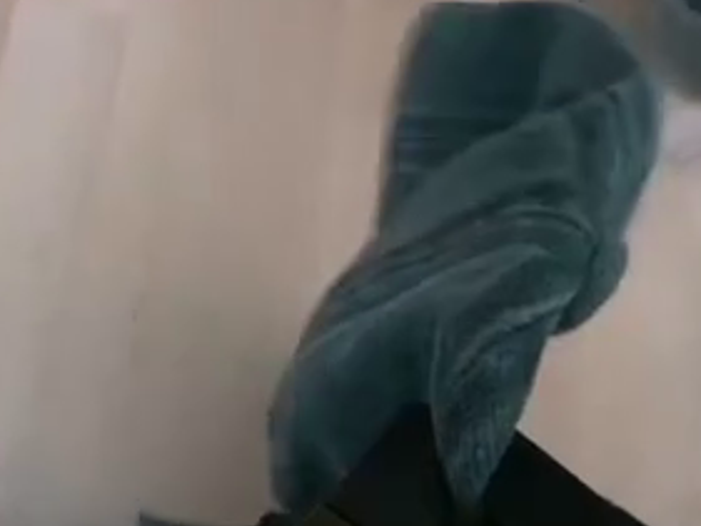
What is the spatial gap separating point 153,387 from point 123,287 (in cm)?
4.3

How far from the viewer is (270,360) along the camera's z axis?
0.331m

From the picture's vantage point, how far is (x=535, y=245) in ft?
0.366

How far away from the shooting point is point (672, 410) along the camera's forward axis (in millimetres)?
372

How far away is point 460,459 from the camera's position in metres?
0.085

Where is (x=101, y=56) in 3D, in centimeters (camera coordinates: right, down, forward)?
(-10.9, -9.0, 35.7)

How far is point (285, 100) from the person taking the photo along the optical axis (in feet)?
1.224

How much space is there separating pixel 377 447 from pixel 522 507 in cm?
2.0

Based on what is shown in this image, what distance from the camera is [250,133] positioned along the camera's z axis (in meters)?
0.363

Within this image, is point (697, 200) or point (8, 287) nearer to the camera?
point (8, 287)

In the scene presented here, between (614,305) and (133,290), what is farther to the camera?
(614,305)

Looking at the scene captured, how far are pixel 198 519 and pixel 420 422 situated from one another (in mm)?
231

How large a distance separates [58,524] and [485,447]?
0.248 meters

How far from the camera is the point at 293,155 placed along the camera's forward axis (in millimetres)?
364

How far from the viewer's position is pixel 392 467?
3.23 inches

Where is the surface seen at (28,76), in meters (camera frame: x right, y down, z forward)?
(-0.137, -0.079, 0.345)

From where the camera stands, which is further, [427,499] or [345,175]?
[345,175]
